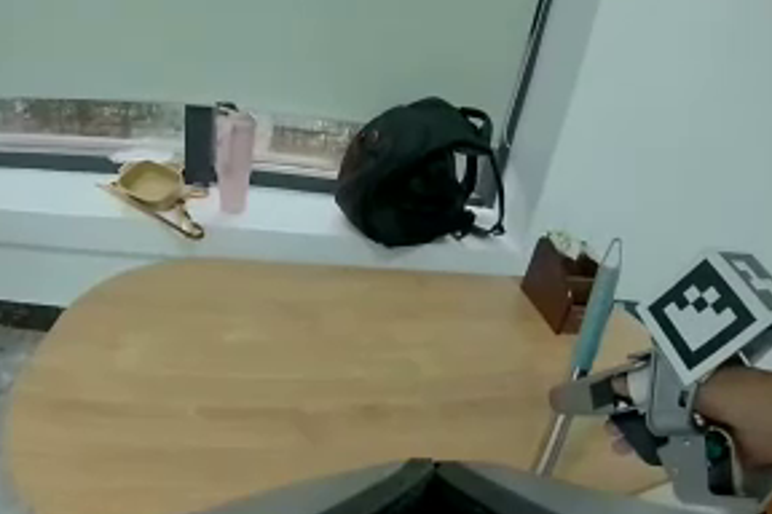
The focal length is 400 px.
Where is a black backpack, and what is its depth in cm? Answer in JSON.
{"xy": [400, 188], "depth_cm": 92.2}
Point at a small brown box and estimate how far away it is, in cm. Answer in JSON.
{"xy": [561, 282], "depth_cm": 67.5}
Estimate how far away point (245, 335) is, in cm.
50.5
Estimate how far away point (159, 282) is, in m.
0.56
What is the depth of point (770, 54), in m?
1.00
